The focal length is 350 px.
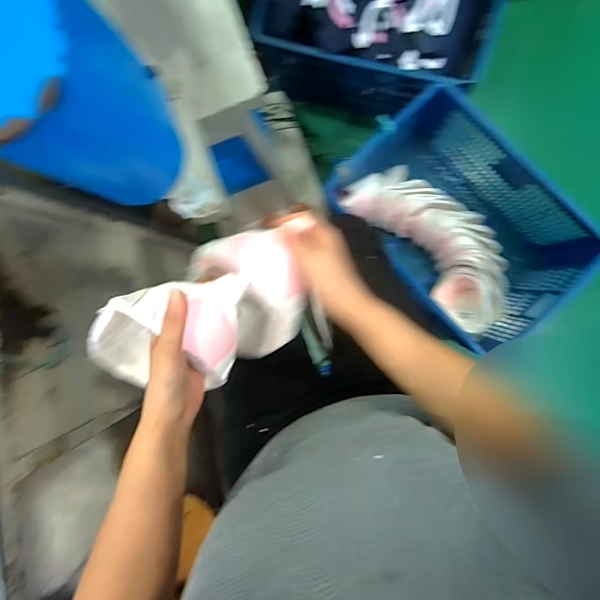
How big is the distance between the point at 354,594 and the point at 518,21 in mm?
2172

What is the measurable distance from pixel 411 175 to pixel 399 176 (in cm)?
8.5

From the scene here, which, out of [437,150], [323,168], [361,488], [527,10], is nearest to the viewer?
[361,488]

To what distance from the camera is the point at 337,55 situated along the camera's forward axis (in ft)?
2.837

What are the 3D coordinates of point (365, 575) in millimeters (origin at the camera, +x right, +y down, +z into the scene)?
(38, 156, 214)

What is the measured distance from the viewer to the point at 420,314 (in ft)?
2.684

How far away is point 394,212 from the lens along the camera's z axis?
3.235 feet

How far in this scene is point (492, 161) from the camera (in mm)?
879

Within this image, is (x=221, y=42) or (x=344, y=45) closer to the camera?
(x=221, y=42)

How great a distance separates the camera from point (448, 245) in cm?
97.6

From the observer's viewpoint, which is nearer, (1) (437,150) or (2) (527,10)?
(1) (437,150)

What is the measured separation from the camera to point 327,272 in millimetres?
384

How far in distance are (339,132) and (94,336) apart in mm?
1078

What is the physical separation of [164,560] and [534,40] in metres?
2.153

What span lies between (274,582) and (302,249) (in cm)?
27.3

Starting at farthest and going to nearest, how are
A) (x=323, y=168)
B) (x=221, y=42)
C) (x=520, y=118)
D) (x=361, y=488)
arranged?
1. (x=520, y=118)
2. (x=323, y=168)
3. (x=221, y=42)
4. (x=361, y=488)

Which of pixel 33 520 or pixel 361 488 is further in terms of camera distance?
pixel 33 520

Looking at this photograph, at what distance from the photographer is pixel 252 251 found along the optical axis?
1.303 ft

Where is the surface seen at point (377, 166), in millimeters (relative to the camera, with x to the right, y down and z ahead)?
(225, -385, 974)

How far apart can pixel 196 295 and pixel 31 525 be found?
67.4 centimetres

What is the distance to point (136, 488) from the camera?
0.347m

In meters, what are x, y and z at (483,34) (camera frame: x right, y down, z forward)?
(0.476, -0.690, 0.832)

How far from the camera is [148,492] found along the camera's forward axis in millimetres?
350
